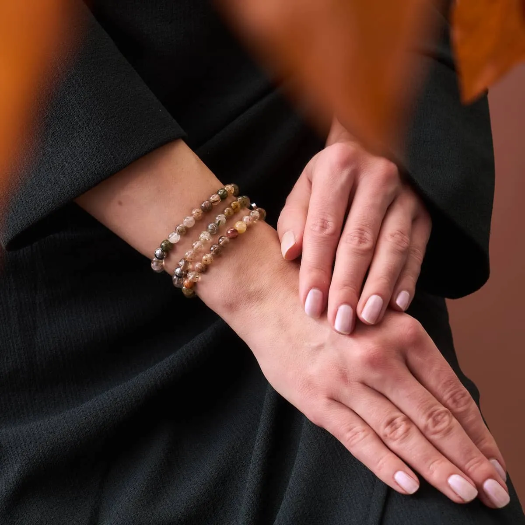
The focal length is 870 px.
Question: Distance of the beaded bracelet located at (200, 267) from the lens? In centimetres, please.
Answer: 43.1 cm

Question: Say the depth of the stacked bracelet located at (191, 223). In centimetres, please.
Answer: 43.2 cm

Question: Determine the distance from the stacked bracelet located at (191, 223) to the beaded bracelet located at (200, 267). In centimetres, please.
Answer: 2.2 cm

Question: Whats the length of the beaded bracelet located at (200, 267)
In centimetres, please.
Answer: 5.7 cm

